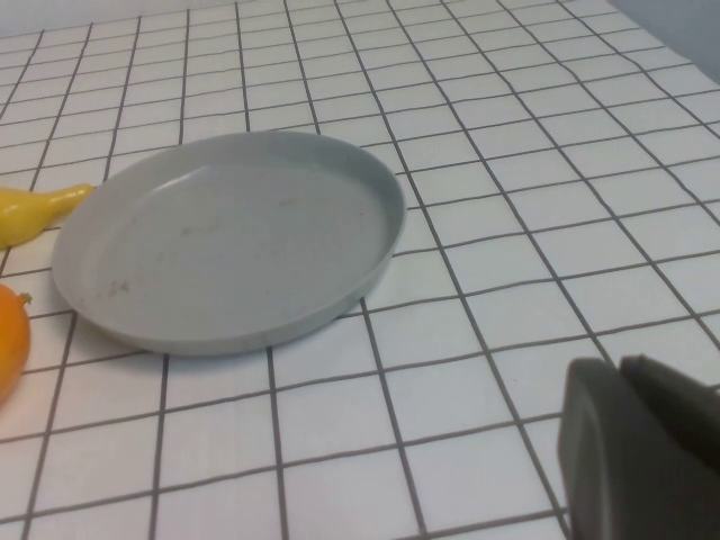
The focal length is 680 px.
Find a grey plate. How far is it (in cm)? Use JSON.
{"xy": [231, 236], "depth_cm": 40.4}
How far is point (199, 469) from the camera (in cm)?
28.4
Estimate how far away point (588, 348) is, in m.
0.324
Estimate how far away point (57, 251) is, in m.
0.375
